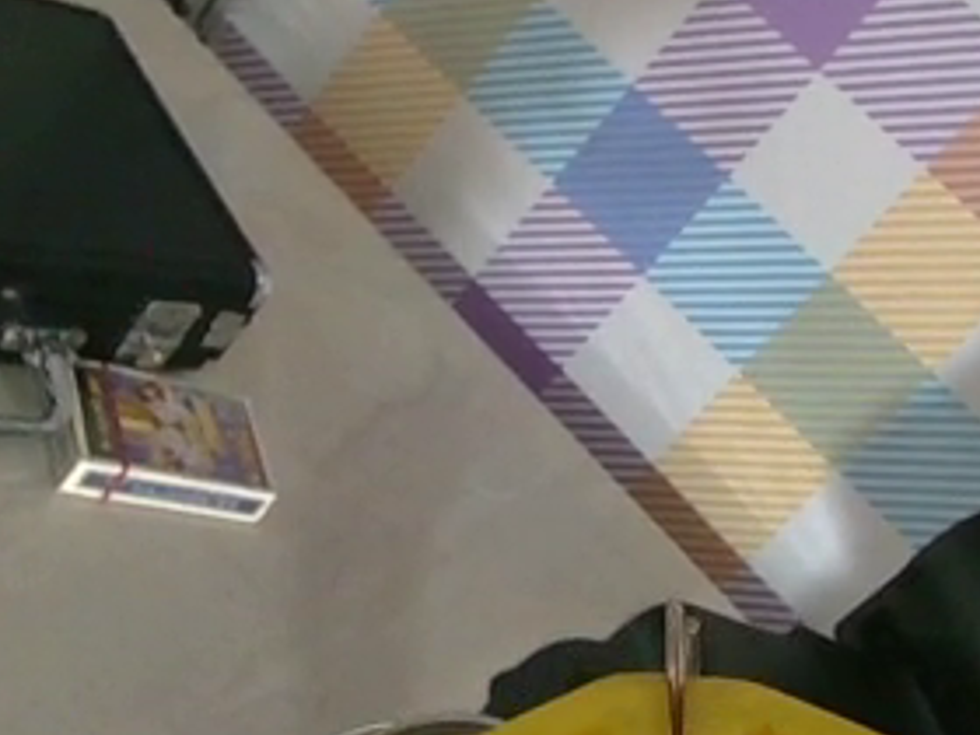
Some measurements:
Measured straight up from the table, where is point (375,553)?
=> It's 0.0 centimetres up.
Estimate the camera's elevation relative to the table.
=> It's 38.5 centimetres up.
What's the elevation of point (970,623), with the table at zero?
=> Its height is 26.5 centimetres.
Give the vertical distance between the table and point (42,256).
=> It's 6.6 centimetres up.
